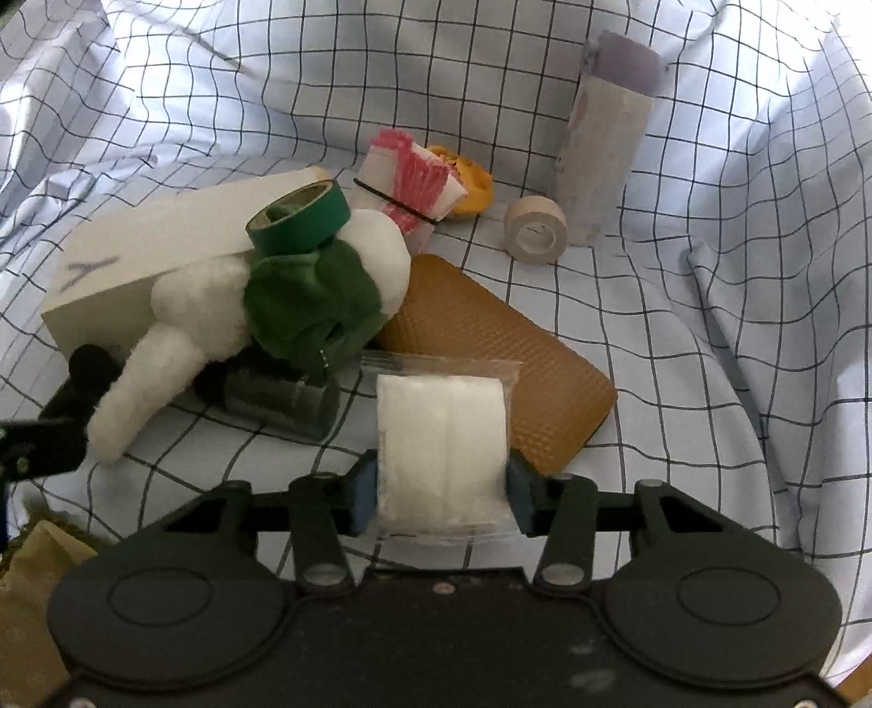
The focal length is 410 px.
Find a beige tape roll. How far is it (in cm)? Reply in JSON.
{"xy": [534, 222], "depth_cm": 27.1}
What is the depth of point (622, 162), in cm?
27.1
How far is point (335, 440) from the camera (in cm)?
16.8
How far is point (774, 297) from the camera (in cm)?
23.2
